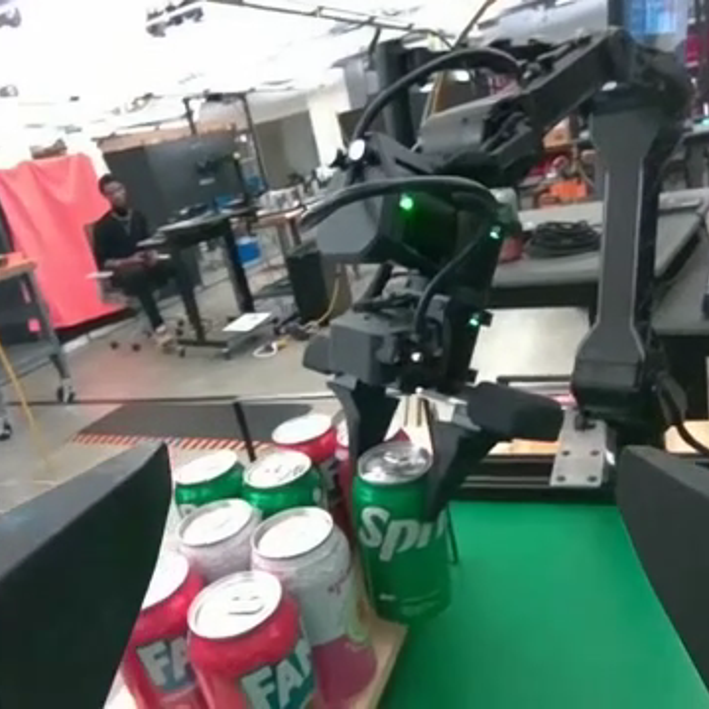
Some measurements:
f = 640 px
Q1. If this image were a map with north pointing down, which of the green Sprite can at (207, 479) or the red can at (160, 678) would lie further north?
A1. the red can

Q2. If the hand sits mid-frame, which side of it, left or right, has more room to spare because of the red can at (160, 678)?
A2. right

